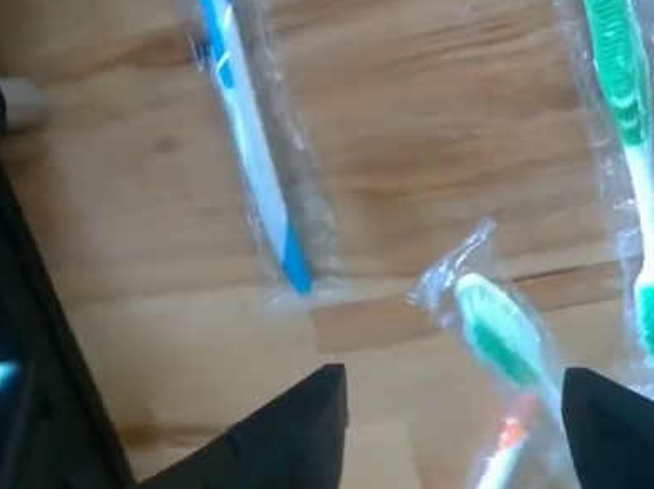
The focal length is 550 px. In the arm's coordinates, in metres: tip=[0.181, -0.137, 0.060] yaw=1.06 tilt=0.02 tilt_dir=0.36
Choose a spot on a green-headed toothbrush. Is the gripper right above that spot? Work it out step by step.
Green-headed toothbrush: at (498, 333)
Spot straight below the gripper: (433, 290)
Offset right in the picture: about 0.015 m
Offset up in the picture: about 0.000 m
Picture right, in the arm's axes = (cos(yaw), sin(yaw)) = (cos(1.06), sin(1.06)) = (0.489, 0.872)
Picture up, in the arm's axes = (-sin(yaw), cos(yaw)) = (-0.872, 0.489)
Move = offset right * picture right + offset up * picture up = 0.015 * (0.489, 0.872) + 0.000 * (-0.872, 0.489) = (0.007, 0.013) m
Goal = tip + move = (0.181, -0.137) + (0.007, 0.013) = (0.188, -0.124) m
Distance to move = sqrt(0.007^2 + 0.013^2) = 0.015 m
Lined up (within 0.02 m)? 0.015 < 0.02, so yes
